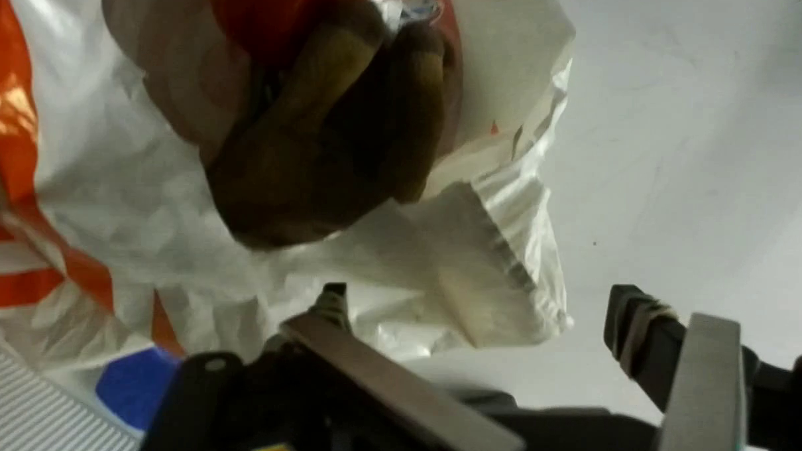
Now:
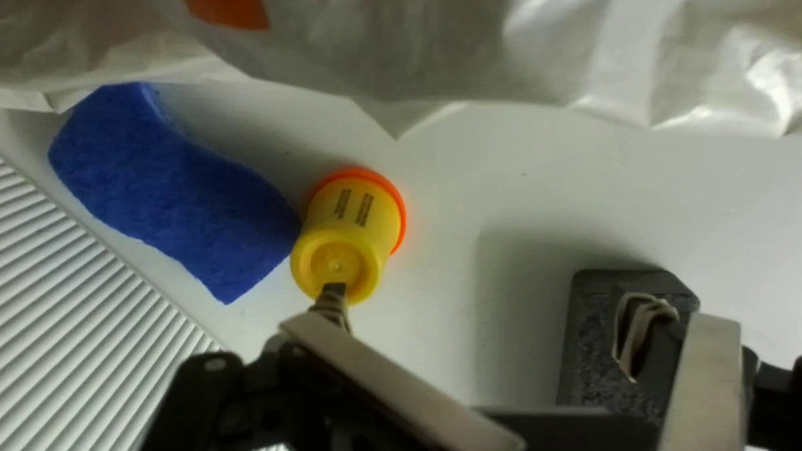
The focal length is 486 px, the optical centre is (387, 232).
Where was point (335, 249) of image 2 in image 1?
hidden
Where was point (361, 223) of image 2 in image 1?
hidden
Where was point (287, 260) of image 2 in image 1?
hidden
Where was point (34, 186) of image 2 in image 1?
[85, 412]
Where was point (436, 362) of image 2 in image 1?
out of view
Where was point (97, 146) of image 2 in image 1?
[123, 383]
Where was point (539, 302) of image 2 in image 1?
hidden
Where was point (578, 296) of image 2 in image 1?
hidden
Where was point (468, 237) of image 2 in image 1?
hidden
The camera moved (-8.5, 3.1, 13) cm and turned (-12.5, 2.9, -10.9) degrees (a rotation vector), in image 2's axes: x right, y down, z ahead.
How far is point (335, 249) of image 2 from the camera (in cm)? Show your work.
Same point in image 1: hidden, so can't triangulate
Estimated depth ≈ 19.7 cm
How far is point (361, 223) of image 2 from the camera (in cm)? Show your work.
Same point in image 1: hidden, so can't triangulate
Estimated depth ≈ 20.1 cm
